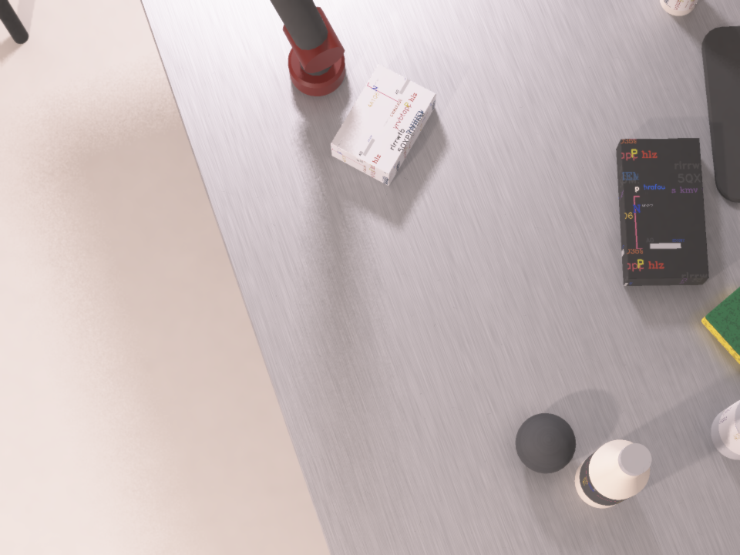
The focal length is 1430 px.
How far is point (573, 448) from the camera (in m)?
1.569
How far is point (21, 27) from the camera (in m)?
2.485
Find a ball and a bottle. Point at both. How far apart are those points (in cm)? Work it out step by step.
Ball: at (545, 443), depth ≈ 155.2 cm
Bottle: at (613, 473), depth ≈ 143.5 cm
Offset in the image plane ≈ 5.6 cm
Depth offset = 155.2 − 143.5 = 11.7 cm
Straight-line distance = √(offset in the image plane² + depth offset²) = √(5.6² + 11.7²) = 13.0 cm
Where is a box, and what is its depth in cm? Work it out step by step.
Position in the image: (383, 124)
Edge pixels: (357, 169), (409, 80)
Apparent size = √((409 − 357)² + (169 − 80)²) = 103 px
Actual size ≈ 12.1 cm
Depth = focal length × actual size ÷ apparent size = 1430 × 12.1 ÷ 103 = 168.0 cm
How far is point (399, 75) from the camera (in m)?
1.676
